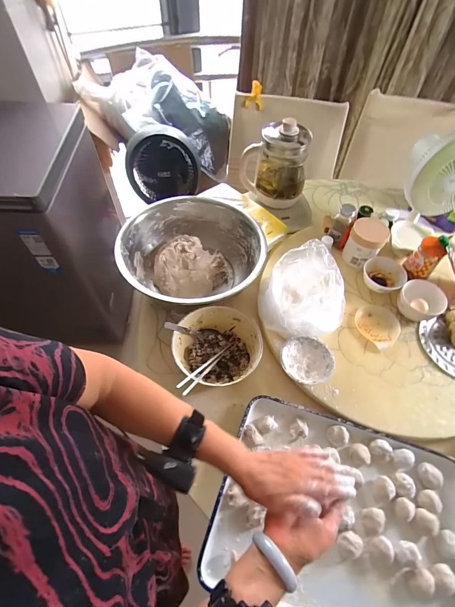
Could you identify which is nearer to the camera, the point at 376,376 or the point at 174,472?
the point at 174,472

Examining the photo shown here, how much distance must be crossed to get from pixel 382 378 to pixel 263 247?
17.04 inches

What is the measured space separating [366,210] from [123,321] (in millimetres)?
1295

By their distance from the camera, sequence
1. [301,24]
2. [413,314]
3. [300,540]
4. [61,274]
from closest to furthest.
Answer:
1. [300,540]
2. [413,314]
3. [61,274]
4. [301,24]

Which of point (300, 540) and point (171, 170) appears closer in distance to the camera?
point (300, 540)

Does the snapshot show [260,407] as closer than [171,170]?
Yes

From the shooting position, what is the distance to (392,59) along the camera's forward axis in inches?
59.06

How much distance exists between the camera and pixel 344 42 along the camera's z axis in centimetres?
165.3

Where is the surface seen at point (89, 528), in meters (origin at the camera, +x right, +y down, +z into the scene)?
(-0.115, 0.190, 0.232)

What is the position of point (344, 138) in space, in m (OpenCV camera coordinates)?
(0.642, -0.868, 1.719)

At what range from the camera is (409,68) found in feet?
4.873

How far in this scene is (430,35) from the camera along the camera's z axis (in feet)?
4.627

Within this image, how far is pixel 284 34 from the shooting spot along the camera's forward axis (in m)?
1.560

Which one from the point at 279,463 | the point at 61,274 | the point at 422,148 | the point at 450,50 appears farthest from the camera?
the point at 450,50

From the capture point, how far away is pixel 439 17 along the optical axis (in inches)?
54.34

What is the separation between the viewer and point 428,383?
66.5 centimetres

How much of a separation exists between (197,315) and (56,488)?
1.731 ft

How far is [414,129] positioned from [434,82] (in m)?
0.325

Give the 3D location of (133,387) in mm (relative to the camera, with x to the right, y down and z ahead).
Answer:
(-127, 117, 397)

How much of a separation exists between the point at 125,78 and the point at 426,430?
6.103 ft

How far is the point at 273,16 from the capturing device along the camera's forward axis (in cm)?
153.6

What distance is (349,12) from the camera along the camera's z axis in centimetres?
158.2

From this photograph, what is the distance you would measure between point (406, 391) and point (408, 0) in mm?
1675
